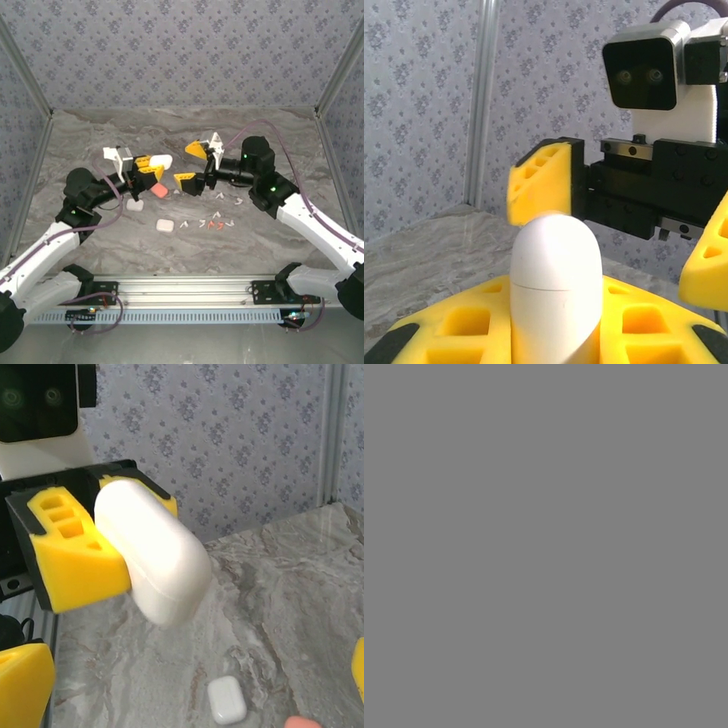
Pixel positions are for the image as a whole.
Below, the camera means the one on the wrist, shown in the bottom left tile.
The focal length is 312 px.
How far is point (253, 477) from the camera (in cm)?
76.9
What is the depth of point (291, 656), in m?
0.453
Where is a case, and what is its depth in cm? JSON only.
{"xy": [154, 549], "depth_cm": 10.4}
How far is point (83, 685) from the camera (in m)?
0.461
